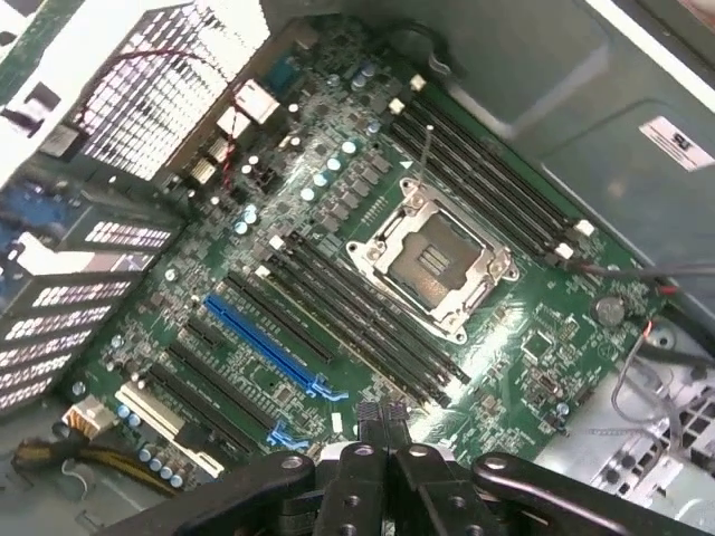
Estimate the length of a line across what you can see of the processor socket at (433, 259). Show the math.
Actual span ≈ 8.3 cm
Opposite edges: (386, 221), (482, 299)
Span in the image = √((482 - 386)² + (299 - 221)²) = 124 px
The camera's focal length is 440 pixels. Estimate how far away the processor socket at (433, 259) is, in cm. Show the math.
Depth = focal length · actual span / span in the image = 440 · 8.3 / 124 = 29.5 cm
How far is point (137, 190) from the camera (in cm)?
25.3
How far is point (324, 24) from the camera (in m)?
0.294
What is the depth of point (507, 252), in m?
0.296
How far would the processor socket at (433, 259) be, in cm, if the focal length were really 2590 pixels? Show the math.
Depth = focal length · actual span / span in the image = 2590 · 8.3 / 124 = 173.4 cm
